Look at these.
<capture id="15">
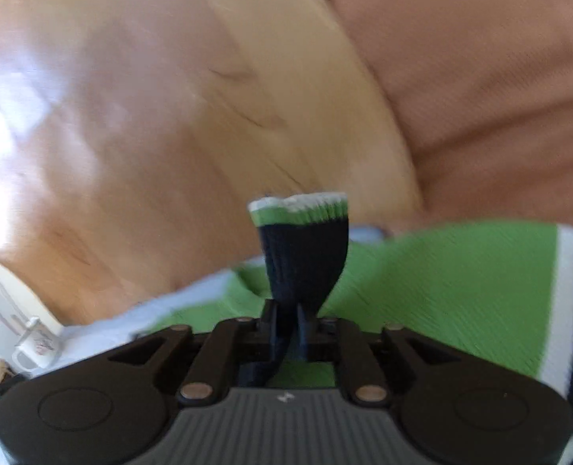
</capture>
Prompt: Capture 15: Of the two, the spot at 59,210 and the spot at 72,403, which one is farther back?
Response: the spot at 59,210

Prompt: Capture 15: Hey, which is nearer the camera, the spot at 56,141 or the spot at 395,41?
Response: the spot at 395,41

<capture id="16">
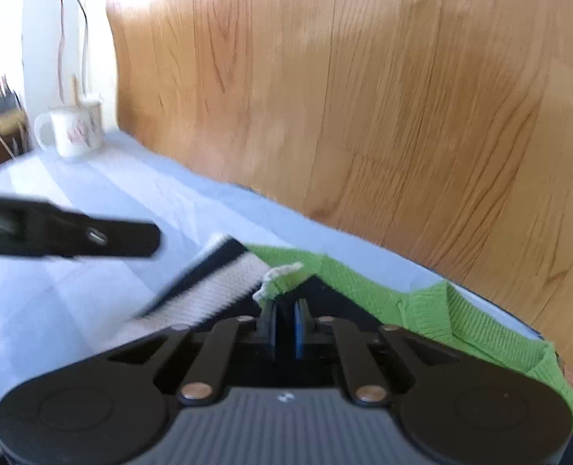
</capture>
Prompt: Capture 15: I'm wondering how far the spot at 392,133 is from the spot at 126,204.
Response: 250 mm

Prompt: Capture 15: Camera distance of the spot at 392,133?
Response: 204 mm

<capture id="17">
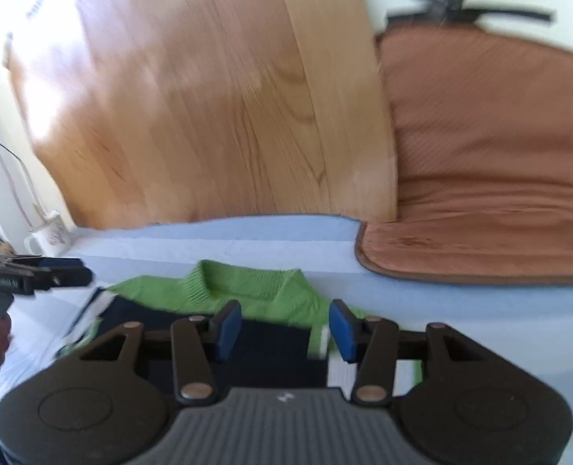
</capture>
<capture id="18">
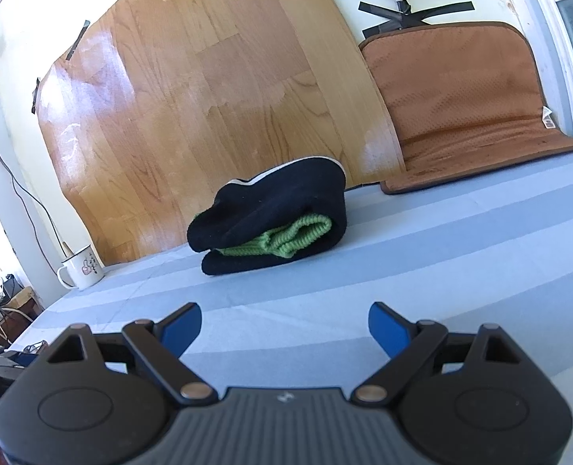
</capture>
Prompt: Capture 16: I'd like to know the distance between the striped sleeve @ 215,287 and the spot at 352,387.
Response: 180 mm

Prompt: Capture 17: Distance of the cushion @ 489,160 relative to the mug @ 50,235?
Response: 792 mm

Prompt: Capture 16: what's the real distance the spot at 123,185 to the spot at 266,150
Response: 213 mm

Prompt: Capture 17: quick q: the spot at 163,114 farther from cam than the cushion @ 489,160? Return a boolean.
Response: true

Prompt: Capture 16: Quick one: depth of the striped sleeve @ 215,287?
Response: 223 mm

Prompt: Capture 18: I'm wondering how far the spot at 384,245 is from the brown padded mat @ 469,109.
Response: 284 mm

